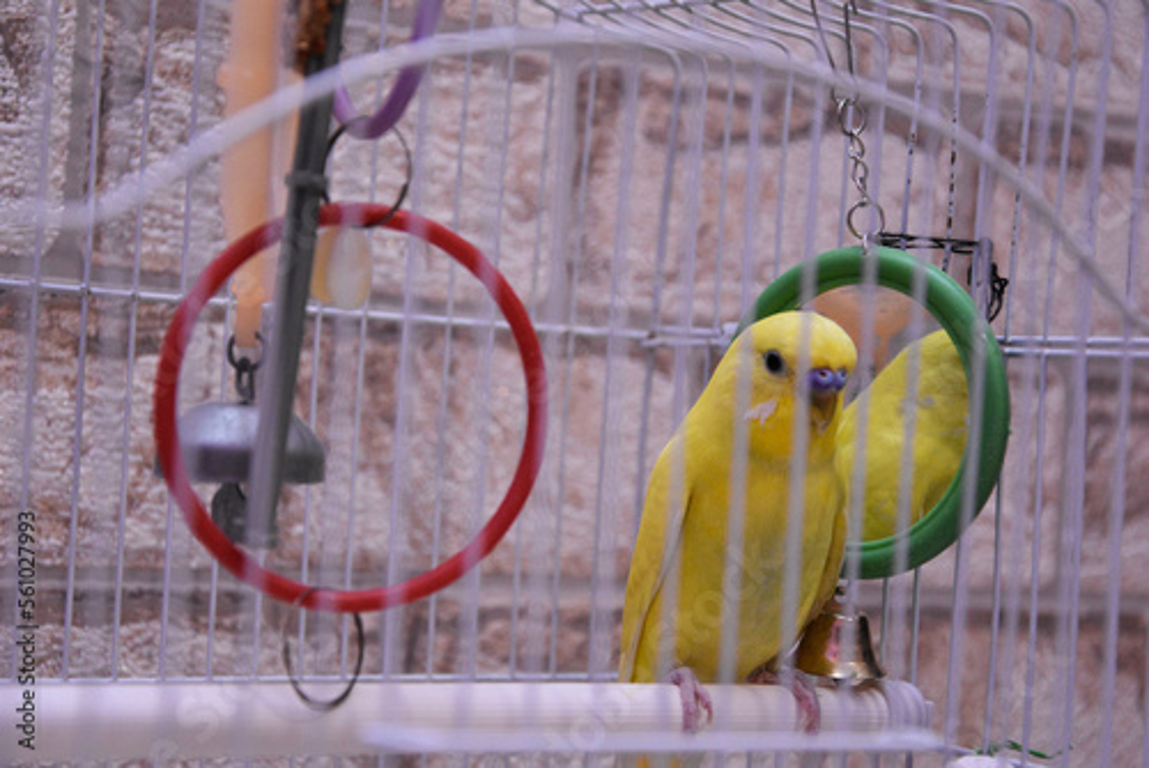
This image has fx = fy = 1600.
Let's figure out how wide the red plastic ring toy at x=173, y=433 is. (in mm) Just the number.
89
